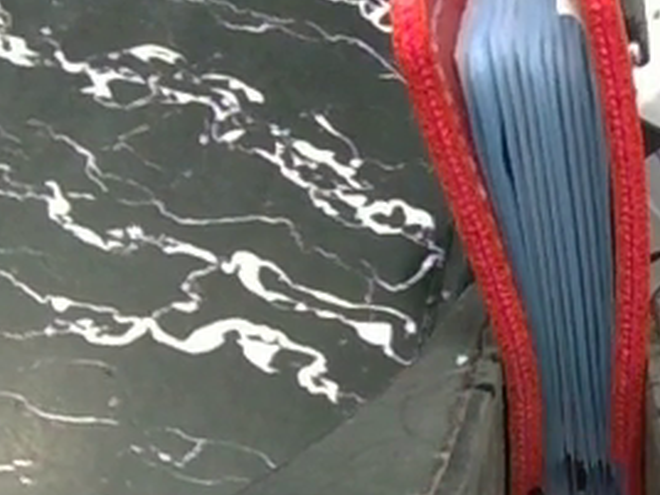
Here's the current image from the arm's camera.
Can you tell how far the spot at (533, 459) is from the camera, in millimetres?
120
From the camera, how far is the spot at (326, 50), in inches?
27.0
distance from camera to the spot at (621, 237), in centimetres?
10.8
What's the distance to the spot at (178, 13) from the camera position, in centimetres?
67.9
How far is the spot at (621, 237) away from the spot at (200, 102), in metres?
0.555
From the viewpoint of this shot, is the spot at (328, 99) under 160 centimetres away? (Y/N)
Y.
